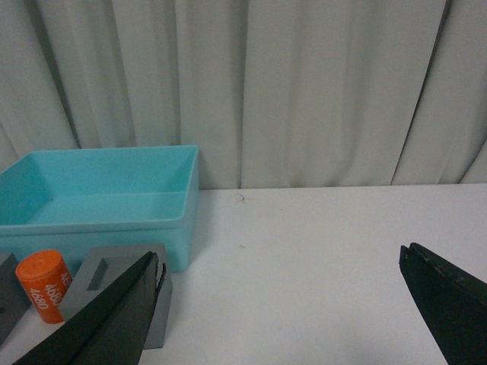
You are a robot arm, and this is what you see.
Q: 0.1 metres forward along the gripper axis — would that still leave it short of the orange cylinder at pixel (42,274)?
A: yep
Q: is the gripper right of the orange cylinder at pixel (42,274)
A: yep
